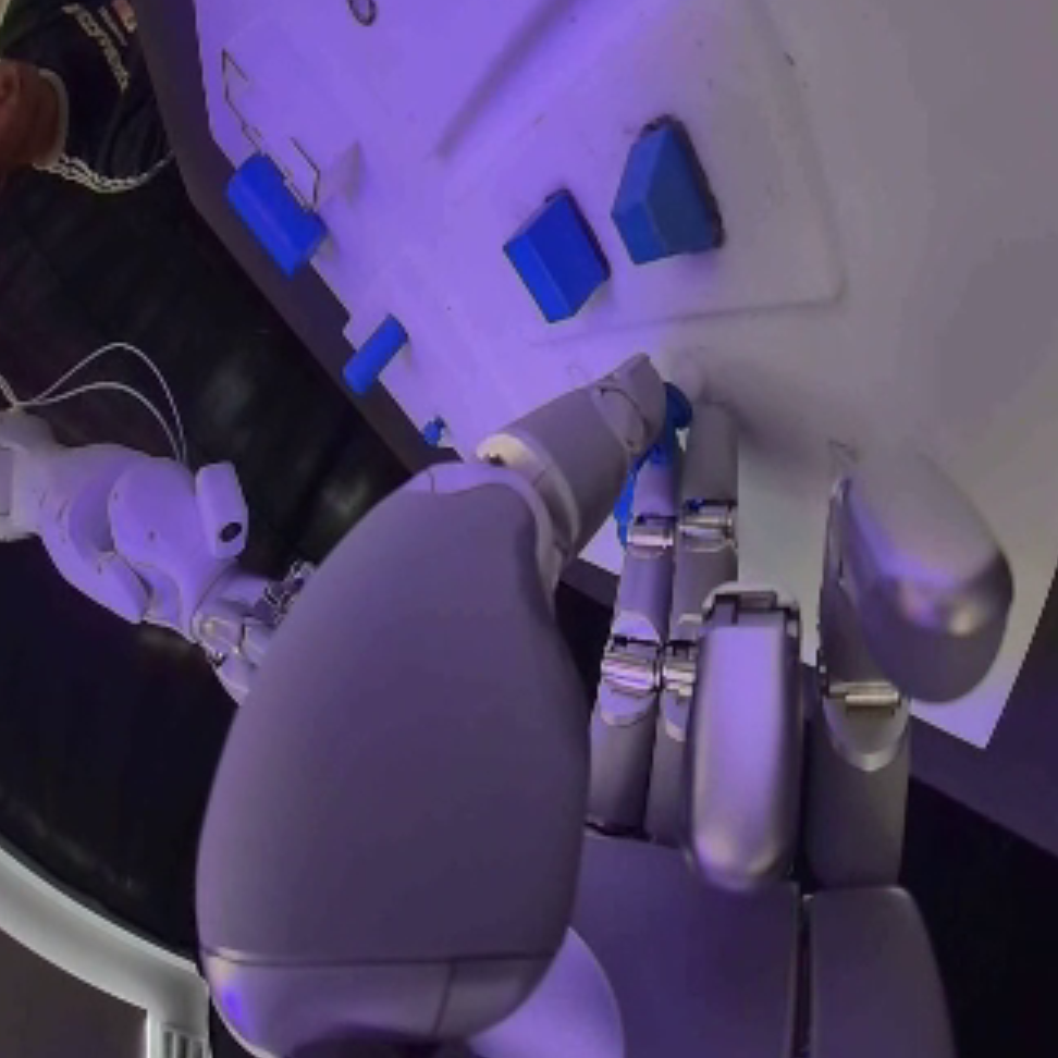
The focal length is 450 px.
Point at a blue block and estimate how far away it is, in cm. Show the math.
Position in the image: (556, 256)
Edge pixels: (533, 215), (583, 299)
Span in the image = √((583 − 533)² + (299 − 215)²) = 98 px
Actual span ≈ 2.1 cm
Depth = focal length × actual span / span in the image = 450 × 2.1 / 98 = 9.6 cm
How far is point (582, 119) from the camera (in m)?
0.077
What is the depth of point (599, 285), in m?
0.105
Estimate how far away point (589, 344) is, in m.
0.146
